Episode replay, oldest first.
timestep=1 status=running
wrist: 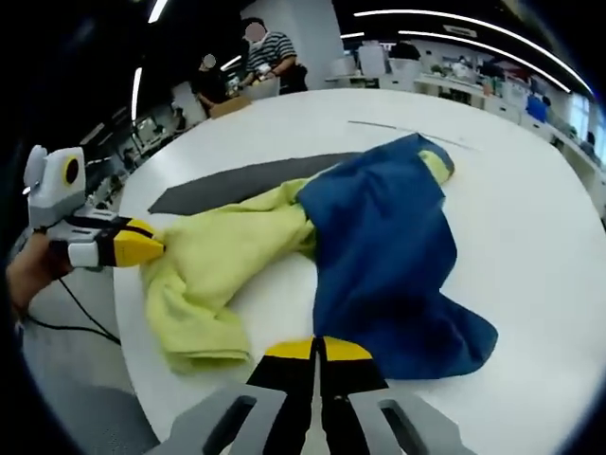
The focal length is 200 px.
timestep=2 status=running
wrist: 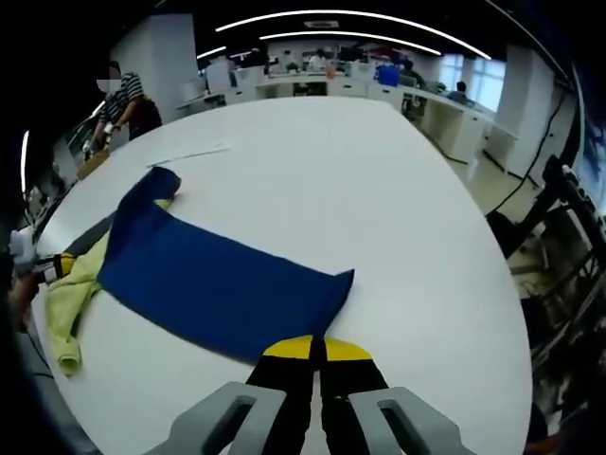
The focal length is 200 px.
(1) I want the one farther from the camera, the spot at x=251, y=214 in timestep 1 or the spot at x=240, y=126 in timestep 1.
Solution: Probably the spot at x=240, y=126 in timestep 1.
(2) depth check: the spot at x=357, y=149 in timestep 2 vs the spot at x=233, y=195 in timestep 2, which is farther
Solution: The spot at x=357, y=149 in timestep 2 is the more distant one.
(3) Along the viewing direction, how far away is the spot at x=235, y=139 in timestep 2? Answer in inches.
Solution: 15.5 inches.
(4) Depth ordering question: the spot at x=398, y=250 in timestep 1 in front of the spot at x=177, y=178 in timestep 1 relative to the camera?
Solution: yes
